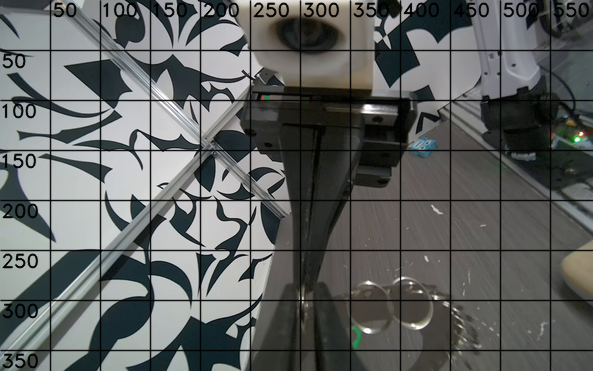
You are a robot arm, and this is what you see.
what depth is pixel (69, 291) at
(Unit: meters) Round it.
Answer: 0.37m
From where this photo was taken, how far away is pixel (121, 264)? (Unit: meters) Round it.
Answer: 0.46m
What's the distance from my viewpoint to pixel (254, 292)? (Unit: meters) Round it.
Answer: 0.69m
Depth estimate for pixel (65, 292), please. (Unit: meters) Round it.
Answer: 0.36m
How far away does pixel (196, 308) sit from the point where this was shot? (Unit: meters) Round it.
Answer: 0.54m
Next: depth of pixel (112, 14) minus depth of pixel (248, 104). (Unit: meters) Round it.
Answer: 0.51m
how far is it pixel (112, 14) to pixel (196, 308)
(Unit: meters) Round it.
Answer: 0.85m
